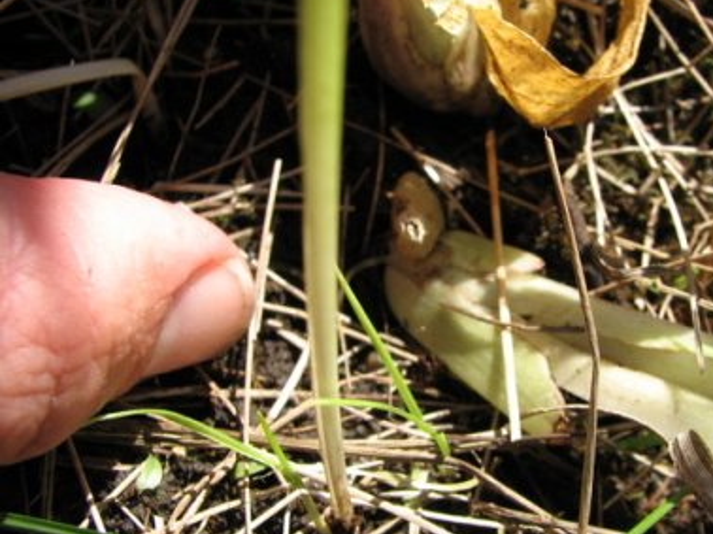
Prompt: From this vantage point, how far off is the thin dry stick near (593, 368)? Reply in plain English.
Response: That's 15.7 cm.

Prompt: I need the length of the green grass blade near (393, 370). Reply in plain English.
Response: My estimate is 2.3 cm.

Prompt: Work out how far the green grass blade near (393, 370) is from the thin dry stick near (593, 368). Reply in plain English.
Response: I'd say 2.1 cm.

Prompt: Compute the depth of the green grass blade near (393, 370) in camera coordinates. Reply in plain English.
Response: It's roughly 16.1 cm from the lens.

